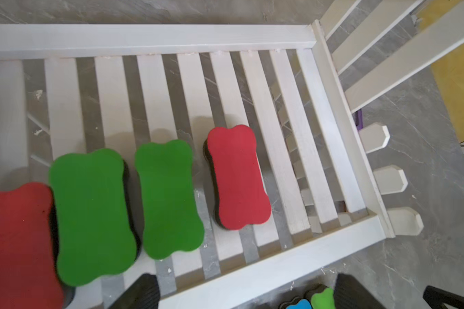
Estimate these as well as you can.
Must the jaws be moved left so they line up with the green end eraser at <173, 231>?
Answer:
yes
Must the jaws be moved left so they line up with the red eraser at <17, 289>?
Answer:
yes
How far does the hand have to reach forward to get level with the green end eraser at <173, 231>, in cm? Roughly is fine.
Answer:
approximately 5 cm
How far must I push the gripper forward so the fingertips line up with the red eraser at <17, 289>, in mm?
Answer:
approximately 12 mm
